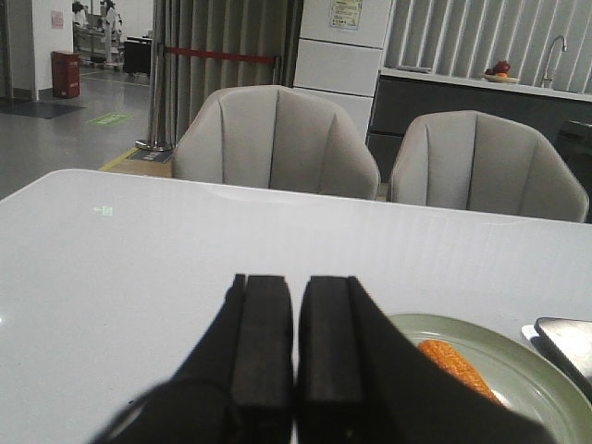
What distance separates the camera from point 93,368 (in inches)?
14.61

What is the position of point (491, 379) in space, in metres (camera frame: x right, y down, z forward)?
(0.173, 0.158, 0.406)

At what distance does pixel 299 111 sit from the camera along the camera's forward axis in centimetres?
114.5

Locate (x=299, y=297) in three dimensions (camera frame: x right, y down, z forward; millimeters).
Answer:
(3, 108, 511)

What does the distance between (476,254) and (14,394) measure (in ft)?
1.994

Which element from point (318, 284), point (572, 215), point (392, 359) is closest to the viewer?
point (392, 359)

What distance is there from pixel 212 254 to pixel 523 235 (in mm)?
554

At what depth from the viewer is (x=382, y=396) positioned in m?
0.067

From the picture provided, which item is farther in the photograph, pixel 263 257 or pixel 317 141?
pixel 317 141

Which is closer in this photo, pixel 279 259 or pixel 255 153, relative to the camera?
pixel 279 259

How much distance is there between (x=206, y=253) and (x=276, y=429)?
0.529 m

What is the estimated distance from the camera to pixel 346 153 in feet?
3.596

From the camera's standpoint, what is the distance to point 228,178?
43.41 inches

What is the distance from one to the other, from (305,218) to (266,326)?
662mm

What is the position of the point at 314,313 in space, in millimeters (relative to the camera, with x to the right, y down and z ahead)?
(4, 24, 96)

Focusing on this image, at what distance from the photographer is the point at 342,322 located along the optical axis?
9.4 centimetres

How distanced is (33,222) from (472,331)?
559 millimetres

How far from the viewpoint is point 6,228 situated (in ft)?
1.923

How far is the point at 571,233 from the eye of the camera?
0.852m

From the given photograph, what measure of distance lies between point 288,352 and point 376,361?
0.018m

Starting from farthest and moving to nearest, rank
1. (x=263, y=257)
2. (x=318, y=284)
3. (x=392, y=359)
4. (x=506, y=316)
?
(x=263, y=257)
(x=506, y=316)
(x=318, y=284)
(x=392, y=359)

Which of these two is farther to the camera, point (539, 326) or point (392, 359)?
point (539, 326)

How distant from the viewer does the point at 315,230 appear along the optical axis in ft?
2.332
